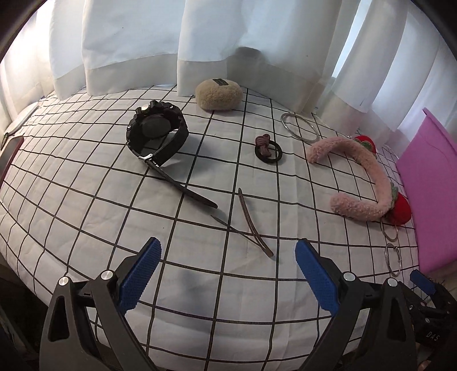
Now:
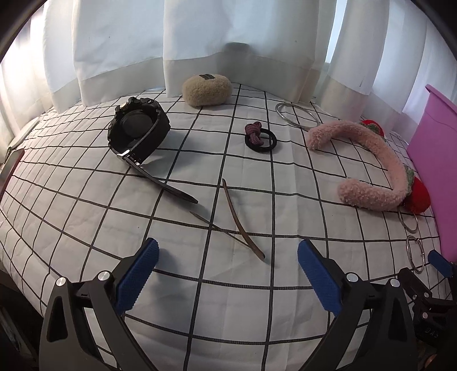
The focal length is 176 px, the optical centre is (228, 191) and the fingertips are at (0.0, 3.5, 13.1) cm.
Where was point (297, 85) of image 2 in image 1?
[302, 96]
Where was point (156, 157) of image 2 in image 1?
[175, 161]
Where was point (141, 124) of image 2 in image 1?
[160, 127]
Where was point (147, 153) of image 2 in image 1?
[167, 157]
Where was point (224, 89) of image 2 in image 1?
[236, 96]
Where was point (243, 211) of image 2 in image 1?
[254, 216]
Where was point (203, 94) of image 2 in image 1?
[216, 100]
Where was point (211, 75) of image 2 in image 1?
[224, 80]
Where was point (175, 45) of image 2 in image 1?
[191, 46]
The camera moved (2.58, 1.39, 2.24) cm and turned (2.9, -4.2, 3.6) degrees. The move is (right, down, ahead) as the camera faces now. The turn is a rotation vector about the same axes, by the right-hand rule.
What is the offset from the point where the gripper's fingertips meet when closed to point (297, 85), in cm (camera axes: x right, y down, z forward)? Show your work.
Same point in image 1: (302, 96)
Lens distortion: too large to triangulate
Depth ≈ 23.8 cm
Right of the camera ≈ 11.6 cm
Down from the camera ≈ -17.7 cm
Offset = (right, down, depth) - fingertips = (11.6, -17.7, 23.8) - (0.0, 3.5, 13.1) = (11.6, -21.2, 10.7) cm
Would closing now pinch that exact spot? no
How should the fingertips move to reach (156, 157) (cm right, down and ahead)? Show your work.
Same point in image 1: (175, 161)
Lens distortion: too large to triangulate
Depth ≈ 16.2 cm
Right of the camera ≈ -7.1 cm
Down from the camera ≈ -3.3 cm
Offset = (right, down, depth) - fingertips = (-7.1, -3.3, 16.2) - (0.0, 3.5, 13.1) = (-7.1, -6.8, 3.1) cm
Would closing now pinch that exact spot? no
